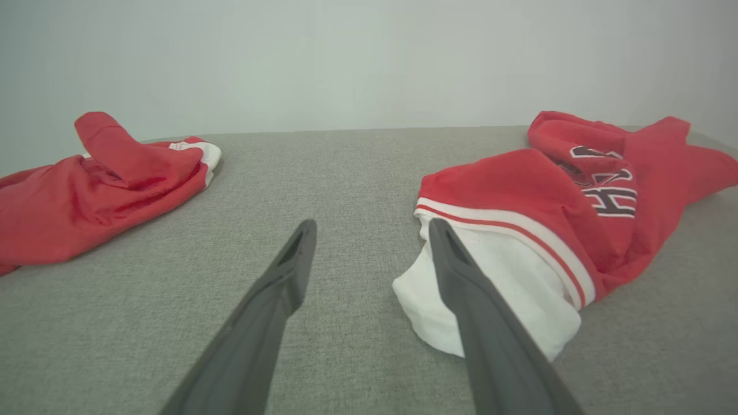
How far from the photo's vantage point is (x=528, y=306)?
0.161 m

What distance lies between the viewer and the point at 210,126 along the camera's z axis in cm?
59.6

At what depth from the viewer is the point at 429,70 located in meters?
0.566

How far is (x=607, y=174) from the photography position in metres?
0.225

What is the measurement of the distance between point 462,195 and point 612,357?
141 mm

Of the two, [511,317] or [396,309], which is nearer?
[511,317]

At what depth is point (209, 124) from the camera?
0.594 m

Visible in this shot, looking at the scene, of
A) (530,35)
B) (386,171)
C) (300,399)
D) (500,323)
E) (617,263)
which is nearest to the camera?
(500,323)

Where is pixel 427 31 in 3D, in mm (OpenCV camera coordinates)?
(111, -361, 527)

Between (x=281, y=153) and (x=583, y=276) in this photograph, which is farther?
(x=281, y=153)

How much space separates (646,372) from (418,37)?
0.585m

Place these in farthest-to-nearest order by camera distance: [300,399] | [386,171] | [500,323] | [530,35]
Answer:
[530,35] → [386,171] → [300,399] → [500,323]

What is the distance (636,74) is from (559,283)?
29.37 inches

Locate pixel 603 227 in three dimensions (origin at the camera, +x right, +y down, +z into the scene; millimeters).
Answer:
(152, 5, 177)

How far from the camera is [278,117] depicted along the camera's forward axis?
59.7 centimetres

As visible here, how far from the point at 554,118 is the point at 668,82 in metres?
0.530

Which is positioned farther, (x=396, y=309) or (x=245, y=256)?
(x=245, y=256)

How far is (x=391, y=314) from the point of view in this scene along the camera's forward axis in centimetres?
18.1

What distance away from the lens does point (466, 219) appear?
0.700 feet

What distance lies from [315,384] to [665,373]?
209 mm

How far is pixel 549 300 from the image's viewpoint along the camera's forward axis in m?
0.158

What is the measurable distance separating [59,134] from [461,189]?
0.844 m

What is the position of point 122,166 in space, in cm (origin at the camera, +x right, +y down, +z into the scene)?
(-21.6, -4.7, 23.7)
